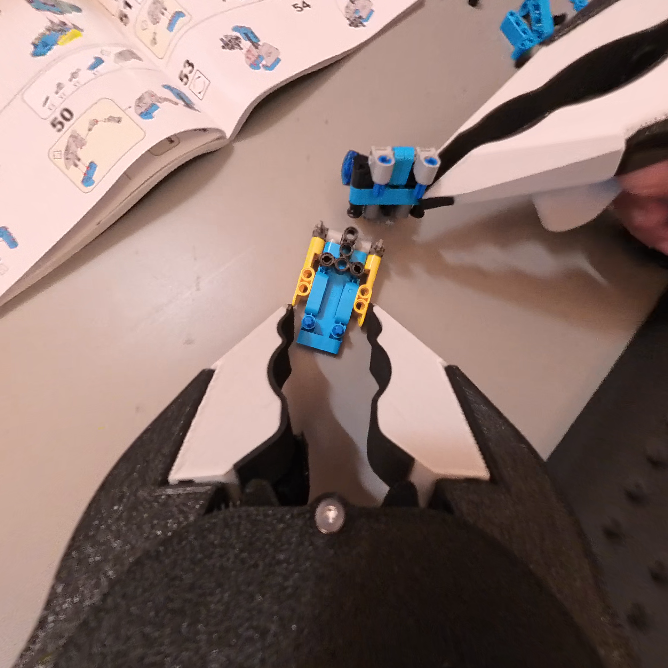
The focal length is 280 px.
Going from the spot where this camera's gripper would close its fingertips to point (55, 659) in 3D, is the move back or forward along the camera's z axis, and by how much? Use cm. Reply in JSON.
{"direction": "back", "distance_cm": 11.4}

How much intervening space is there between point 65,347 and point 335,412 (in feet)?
0.463

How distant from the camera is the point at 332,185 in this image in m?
0.171

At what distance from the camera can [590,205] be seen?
0.121 m

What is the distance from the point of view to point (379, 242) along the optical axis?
0.153 meters

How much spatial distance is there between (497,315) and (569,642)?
0.154 m

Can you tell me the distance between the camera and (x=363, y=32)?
0.189 m

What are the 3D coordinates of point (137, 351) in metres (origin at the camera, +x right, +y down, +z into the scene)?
(-0.101, 0.009, 0.145)

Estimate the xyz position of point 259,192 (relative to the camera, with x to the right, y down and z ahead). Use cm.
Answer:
(-4.4, -8.4, 16.6)

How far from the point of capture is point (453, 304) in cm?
16.6

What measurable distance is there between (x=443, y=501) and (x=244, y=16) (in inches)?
10.56

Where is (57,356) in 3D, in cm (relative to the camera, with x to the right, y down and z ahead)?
(-13.9, 1.1, 14.1)

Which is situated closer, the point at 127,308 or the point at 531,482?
the point at 531,482

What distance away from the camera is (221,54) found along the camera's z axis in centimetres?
16.2

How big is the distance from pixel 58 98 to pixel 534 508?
248mm

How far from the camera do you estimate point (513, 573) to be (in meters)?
0.045

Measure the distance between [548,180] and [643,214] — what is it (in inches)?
3.32

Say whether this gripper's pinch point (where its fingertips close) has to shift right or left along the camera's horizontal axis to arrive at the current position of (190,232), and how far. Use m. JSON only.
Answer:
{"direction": "left", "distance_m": 0.081}

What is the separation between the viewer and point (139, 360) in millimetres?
144

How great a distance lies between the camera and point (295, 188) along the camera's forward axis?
169 millimetres

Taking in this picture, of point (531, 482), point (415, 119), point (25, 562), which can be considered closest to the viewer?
point (531, 482)

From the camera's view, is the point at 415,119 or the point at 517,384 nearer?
the point at 517,384

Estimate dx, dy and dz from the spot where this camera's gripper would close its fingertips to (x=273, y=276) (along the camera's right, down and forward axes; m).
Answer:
(-0.034, -0.018, 0.006)

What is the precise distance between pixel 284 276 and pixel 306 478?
4.26 inches

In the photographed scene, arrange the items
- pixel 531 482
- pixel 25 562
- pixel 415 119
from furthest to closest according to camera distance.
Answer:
pixel 415 119 > pixel 25 562 > pixel 531 482

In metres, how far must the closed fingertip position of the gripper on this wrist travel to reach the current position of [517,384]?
0.114
